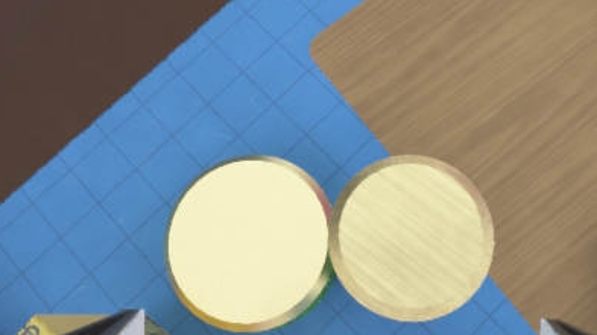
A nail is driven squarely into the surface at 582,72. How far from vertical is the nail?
0°

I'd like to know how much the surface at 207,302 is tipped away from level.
1°

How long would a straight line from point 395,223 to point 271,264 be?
12 centimeters

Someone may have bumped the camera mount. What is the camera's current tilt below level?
75°

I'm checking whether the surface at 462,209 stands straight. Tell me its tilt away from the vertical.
90°

